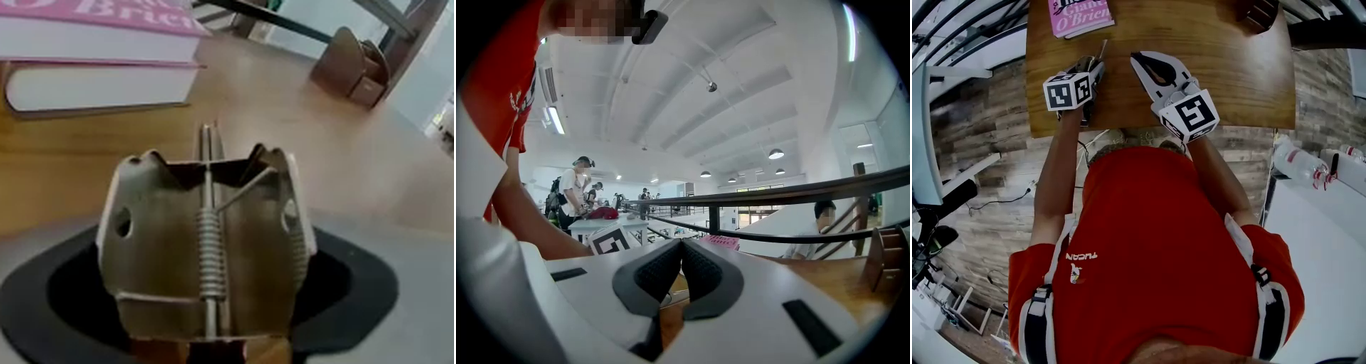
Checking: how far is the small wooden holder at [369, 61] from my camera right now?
47.4 cm from the camera.
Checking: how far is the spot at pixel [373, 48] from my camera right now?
49.1 cm from the camera.
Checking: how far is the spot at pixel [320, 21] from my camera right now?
300.2 cm from the camera.
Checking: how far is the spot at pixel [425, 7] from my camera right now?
91.0 cm from the camera.
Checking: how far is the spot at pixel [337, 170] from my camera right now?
28.0 cm from the camera.
